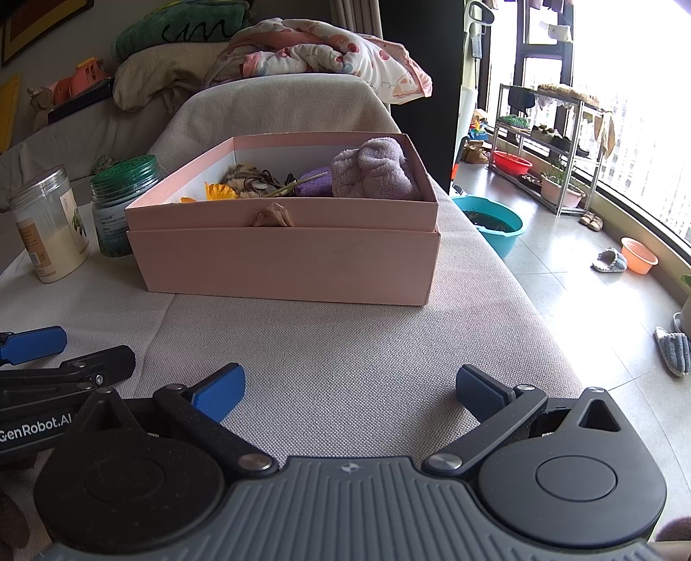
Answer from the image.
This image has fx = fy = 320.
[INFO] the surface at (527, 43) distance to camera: 1.840 meters.
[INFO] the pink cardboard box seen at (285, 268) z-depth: 0.183 meters.
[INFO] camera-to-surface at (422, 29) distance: 0.653 meters.
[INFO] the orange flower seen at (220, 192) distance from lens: 0.238 meters.
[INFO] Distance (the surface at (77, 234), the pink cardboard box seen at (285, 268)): 0.241 meters.
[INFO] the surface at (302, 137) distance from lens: 0.308 meters.
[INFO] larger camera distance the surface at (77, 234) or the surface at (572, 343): The surface at (572, 343).
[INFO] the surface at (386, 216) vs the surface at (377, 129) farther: The surface at (377, 129).
